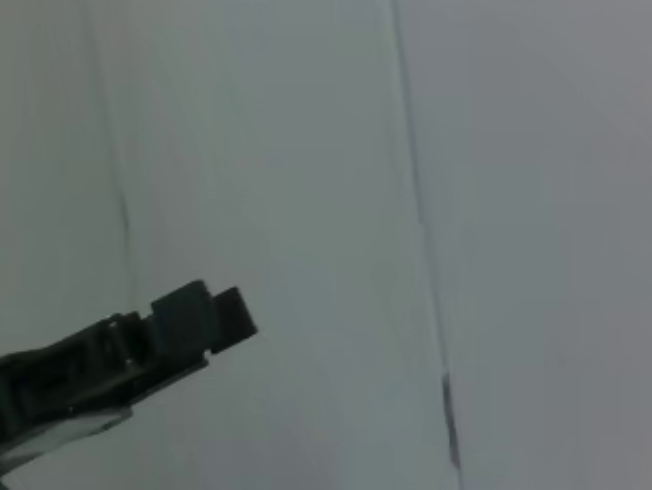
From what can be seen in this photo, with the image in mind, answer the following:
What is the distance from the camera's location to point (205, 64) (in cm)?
80.2

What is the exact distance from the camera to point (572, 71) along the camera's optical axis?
0.440m

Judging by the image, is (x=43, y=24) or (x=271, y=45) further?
(x=43, y=24)

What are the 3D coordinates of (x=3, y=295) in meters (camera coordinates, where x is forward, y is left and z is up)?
(1.044, 0.262, -0.041)

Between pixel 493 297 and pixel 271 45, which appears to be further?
pixel 271 45

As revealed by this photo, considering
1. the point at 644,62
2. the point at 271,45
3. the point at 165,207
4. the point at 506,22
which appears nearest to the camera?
the point at 644,62

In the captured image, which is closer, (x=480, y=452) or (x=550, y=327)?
(x=550, y=327)

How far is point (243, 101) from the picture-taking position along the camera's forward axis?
0.750 m

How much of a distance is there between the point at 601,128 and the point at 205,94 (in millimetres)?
420

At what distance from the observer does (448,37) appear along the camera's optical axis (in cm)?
51.5

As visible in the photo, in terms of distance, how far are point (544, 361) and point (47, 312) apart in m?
0.646

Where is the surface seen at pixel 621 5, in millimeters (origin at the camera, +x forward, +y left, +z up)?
(410, -93, 75)

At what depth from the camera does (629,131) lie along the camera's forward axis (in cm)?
41.8

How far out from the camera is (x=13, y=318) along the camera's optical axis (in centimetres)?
105.1

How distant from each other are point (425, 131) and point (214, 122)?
284 millimetres

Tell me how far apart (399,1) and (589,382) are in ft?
0.599

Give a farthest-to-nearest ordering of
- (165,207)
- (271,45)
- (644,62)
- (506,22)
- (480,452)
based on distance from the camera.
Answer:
(165,207) → (271,45) → (480,452) → (506,22) → (644,62)

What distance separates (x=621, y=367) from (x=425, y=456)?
19.3 centimetres

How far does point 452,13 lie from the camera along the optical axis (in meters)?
0.509

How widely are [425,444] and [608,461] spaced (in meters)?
0.160

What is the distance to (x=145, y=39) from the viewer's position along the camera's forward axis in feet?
2.972

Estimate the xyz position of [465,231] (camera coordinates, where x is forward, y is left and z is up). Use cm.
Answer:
(53.6, -5.8, 0.6)

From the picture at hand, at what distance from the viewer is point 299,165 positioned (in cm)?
69.4
